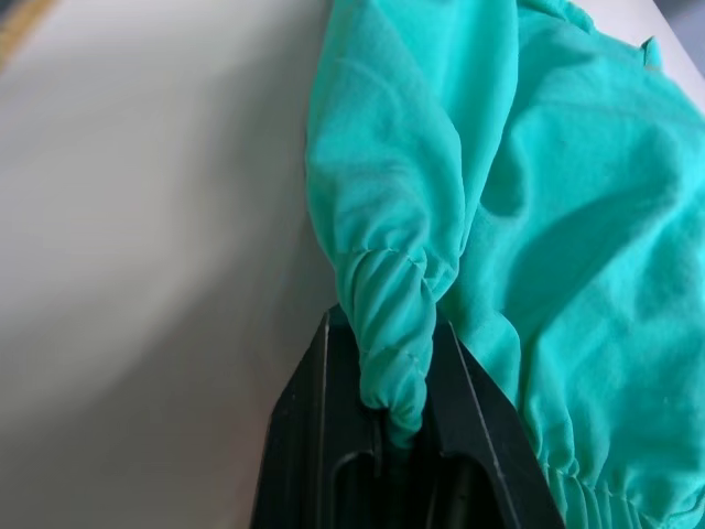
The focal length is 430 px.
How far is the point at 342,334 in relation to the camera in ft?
0.226

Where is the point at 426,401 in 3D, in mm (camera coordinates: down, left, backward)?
(20, -11, -62)

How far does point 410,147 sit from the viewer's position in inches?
3.56

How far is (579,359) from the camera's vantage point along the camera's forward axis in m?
0.107

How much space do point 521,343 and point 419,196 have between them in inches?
1.84

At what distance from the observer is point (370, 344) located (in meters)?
0.066

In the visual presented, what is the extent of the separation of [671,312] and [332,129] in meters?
0.101

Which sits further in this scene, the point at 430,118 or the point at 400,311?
the point at 430,118

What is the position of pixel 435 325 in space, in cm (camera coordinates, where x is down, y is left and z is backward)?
(1.0, -1.4, -7.1)

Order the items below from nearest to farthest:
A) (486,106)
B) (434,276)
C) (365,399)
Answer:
(365,399), (434,276), (486,106)

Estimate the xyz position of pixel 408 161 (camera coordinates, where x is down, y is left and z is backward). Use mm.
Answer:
(-21, -11, -89)

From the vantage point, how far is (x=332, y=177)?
83 millimetres

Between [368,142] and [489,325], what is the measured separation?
0.161 ft

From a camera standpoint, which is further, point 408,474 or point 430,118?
point 430,118

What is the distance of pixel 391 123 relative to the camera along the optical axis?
0.091m

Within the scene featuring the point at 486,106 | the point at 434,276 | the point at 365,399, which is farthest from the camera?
the point at 486,106

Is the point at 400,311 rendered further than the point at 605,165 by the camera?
No

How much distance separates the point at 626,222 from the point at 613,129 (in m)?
0.029

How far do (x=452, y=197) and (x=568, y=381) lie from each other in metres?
0.056

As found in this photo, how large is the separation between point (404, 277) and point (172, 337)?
51mm

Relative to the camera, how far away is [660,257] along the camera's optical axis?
120mm

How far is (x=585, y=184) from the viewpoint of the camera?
12.3 cm

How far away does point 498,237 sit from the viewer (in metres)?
0.105
